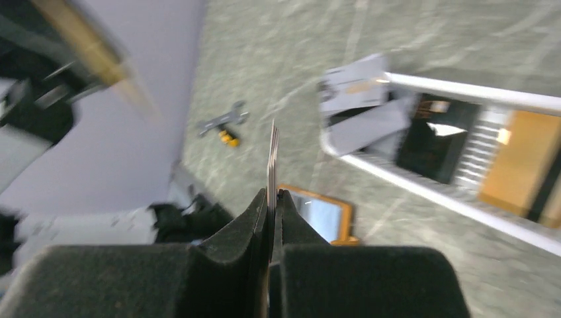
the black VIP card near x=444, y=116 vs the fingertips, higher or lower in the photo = Higher.
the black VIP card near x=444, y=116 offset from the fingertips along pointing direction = 5.4 inches.
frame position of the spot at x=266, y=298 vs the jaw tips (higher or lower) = Lower.
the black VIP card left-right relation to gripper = Right.
